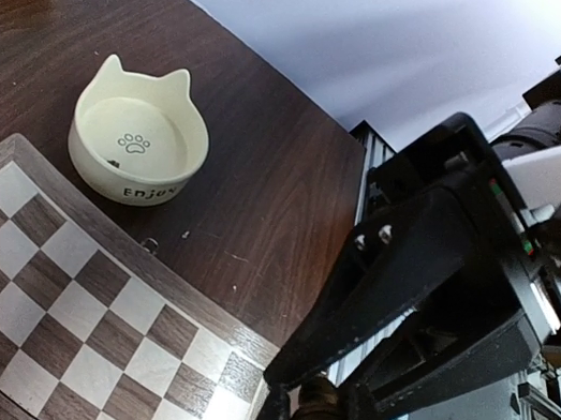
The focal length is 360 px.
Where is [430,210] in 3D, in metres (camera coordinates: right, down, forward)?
(0.043, 0.000, 0.098)

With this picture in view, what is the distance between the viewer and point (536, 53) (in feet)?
1.540

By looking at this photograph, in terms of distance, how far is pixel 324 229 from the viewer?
0.436 meters

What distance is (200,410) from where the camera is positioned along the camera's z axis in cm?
21.6

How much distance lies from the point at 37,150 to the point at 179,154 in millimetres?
138

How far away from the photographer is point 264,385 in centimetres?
25.5

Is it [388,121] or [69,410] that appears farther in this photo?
[388,121]

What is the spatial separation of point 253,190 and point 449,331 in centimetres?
30.4

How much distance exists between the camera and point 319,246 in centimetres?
41.5

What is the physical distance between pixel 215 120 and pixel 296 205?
0.457 ft

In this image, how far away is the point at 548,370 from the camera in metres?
0.658

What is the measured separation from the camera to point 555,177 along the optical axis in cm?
8.1

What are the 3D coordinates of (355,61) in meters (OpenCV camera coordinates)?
(0.127, -0.260, 0.585)

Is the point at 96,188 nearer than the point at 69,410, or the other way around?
the point at 69,410

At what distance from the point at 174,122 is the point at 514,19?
0.544 meters

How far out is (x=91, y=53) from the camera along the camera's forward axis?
0.341 meters

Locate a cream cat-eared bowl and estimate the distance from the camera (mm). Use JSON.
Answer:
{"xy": [137, 139], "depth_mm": 317}
